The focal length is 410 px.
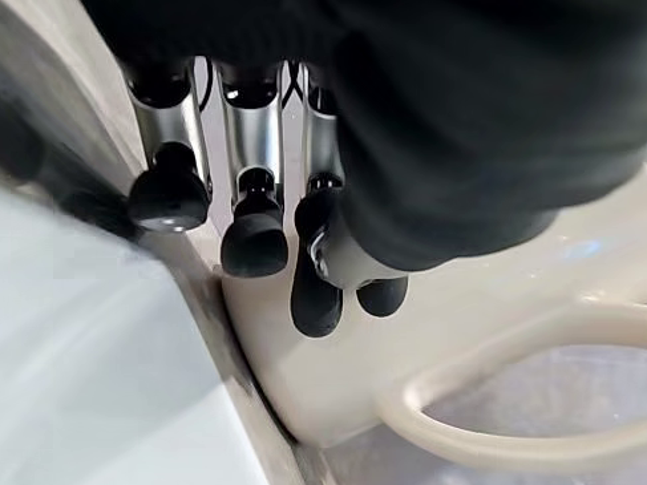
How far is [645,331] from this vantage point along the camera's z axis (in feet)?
0.559

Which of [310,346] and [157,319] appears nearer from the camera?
[157,319]

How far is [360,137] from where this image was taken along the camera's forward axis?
0.215ft

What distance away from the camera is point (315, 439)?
16.8 cm

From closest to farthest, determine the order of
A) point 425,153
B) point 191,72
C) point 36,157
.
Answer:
point 425,153 < point 36,157 < point 191,72

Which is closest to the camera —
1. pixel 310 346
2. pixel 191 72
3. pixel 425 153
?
pixel 425 153

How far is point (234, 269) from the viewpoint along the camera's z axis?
13.4 cm

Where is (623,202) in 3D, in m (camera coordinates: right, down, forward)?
(0.124, -0.016, 0.175)

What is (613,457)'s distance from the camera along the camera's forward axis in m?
0.158

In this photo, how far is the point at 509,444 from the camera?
0.161m

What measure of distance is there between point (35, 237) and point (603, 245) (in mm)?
194

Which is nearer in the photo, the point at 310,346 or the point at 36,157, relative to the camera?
the point at 36,157

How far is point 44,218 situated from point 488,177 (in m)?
0.081

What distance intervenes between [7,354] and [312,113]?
97 mm

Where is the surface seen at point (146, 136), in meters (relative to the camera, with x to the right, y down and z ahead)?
(-0.050, -0.029, 0.118)

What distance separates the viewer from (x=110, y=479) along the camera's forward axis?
0.235 feet

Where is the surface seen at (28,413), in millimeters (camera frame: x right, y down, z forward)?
(-47, 27, 62)

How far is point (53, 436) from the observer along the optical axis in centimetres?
6.5

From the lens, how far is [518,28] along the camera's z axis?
0.045 metres

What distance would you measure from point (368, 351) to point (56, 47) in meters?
0.146

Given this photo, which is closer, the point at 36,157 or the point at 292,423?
the point at 36,157

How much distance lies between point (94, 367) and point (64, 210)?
0.035 meters

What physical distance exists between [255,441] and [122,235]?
7.4cm
